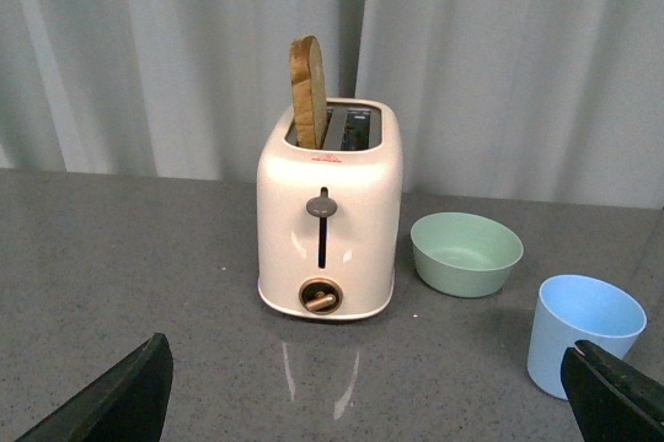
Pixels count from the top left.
Tell me how wide the toaster at (328,200) is.
a. 12 cm
b. 3 cm
c. 7 cm
d. 4 cm
a
For this image, determine the depth of the toaster at (328,200).
a. 38 cm
b. 26 cm
a
In this picture, how far from the camera is the green bowl at (469,253)?
a. 19 cm
b. 59 cm
c. 11 cm
d. 33 cm
b
